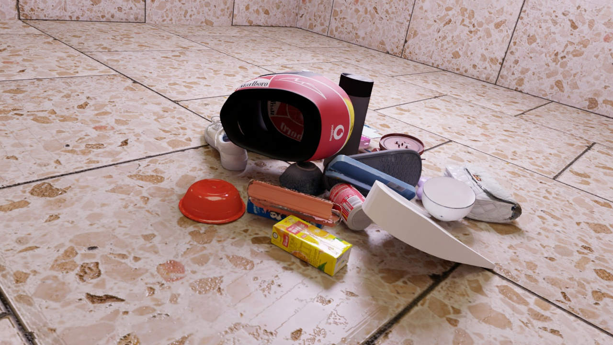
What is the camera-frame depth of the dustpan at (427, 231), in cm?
82.1
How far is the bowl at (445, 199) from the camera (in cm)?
97.2
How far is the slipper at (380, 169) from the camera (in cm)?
104.0
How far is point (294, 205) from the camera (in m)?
0.802
